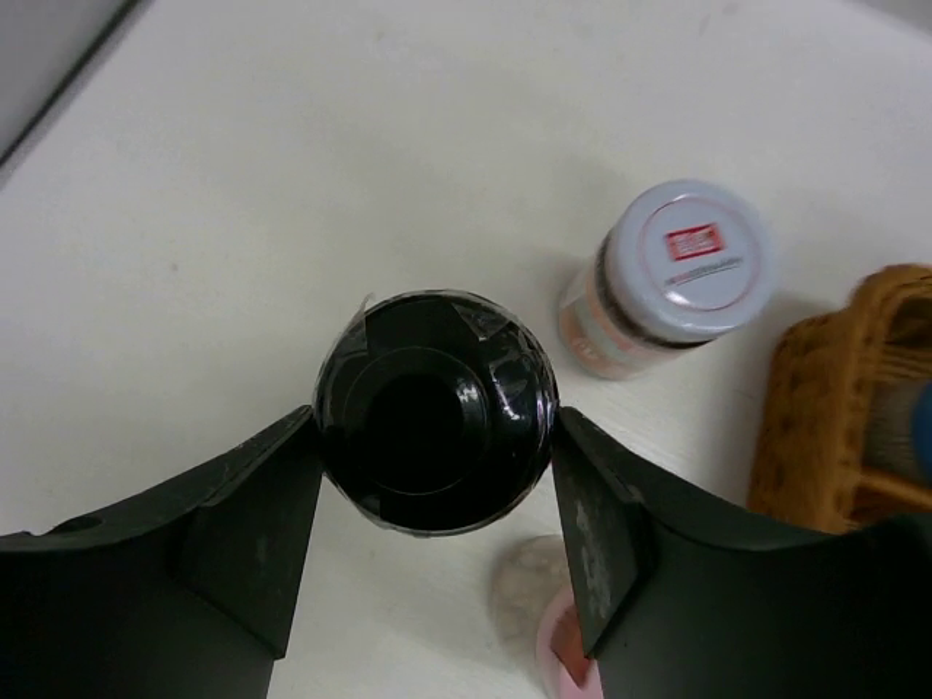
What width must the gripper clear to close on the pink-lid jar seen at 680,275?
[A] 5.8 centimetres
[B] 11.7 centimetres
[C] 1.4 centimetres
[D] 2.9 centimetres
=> A
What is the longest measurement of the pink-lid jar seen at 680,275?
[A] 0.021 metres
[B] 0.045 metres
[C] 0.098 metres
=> C
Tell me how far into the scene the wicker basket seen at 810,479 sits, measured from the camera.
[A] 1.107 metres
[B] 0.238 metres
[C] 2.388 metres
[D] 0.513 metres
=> B
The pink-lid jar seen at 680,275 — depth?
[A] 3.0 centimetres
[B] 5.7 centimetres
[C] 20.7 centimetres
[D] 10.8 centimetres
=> C
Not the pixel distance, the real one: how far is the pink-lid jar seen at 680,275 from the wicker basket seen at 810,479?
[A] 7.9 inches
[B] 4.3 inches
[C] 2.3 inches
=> B
